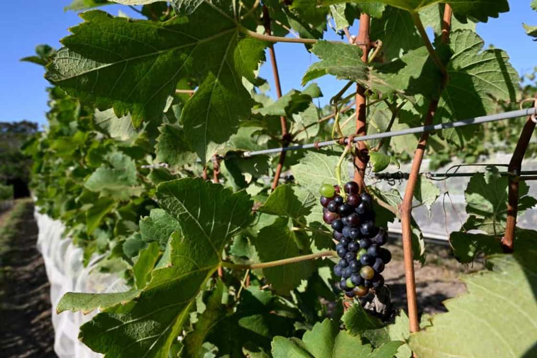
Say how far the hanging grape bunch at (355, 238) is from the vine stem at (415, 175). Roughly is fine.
approx 9 cm
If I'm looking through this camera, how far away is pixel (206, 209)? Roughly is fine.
Its depth is about 66 cm.
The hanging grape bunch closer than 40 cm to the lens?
no
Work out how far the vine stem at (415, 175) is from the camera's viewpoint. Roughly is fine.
It's 61 cm away.
